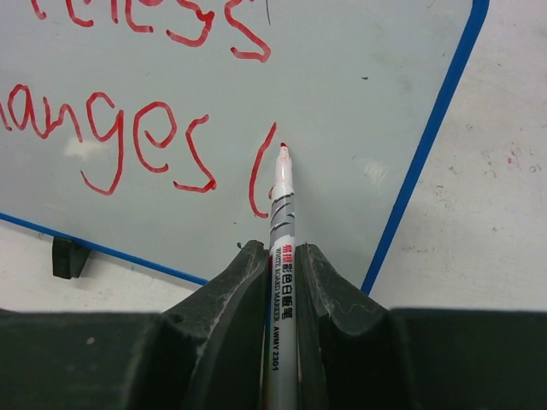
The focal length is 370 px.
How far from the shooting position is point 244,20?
0.168m

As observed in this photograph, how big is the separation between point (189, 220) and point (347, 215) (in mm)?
99

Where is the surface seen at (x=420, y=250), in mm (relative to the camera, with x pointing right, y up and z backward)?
(117, -36, -289)

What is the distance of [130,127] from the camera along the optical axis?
0.212 m

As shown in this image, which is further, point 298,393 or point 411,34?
point 411,34

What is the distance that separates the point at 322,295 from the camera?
0.088 meters

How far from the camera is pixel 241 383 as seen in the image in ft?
0.213

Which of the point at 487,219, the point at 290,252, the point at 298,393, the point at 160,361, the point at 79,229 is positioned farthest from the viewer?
the point at 487,219

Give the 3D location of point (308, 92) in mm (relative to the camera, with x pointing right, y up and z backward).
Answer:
(17, 53, -176)

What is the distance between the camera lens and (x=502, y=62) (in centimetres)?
34.7

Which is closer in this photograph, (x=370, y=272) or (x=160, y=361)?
(x=160, y=361)

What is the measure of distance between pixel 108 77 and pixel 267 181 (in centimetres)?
10.1

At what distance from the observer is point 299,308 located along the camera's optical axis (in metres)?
0.106

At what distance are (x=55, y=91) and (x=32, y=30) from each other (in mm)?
32

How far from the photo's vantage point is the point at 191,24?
0.175 meters

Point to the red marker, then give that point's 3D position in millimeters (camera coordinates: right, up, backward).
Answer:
[281,184], at (4, 9, -164)

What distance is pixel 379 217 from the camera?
0.198 meters

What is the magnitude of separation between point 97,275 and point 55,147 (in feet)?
0.339
